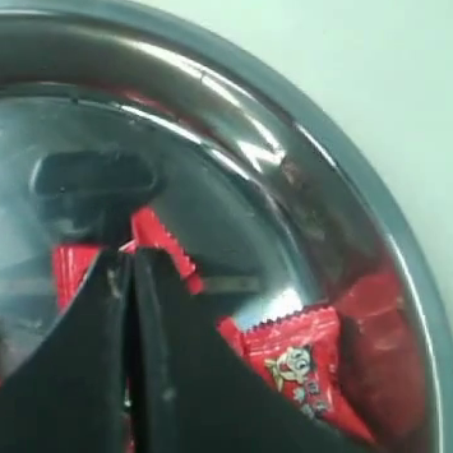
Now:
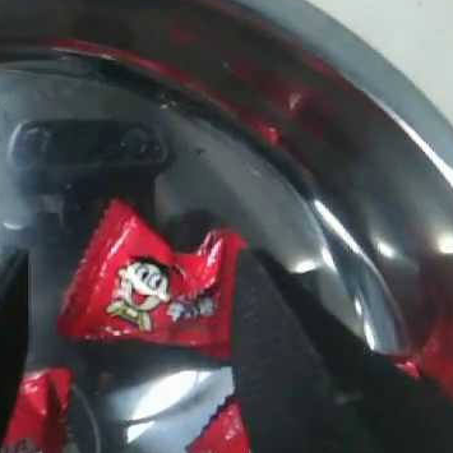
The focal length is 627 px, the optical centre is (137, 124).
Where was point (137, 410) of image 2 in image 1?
hidden
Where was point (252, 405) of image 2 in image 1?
on the gripper
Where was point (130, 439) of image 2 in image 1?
hidden
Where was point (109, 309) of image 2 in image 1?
hidden
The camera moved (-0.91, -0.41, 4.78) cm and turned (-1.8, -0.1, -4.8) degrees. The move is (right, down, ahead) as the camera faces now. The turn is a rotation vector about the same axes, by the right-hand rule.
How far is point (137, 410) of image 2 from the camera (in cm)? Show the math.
Match in image 1: hidden, so can't triangulate
Depth by eye: about 15.0 cm
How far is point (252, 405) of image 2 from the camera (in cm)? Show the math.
Match in image 1: it moves with the camera, so can't triangulate
Depth by eye: about 10.4 cm
